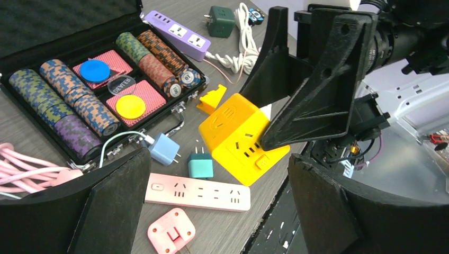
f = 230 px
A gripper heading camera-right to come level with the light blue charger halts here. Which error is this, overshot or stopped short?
overshot
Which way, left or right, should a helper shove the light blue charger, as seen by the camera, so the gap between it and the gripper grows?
left
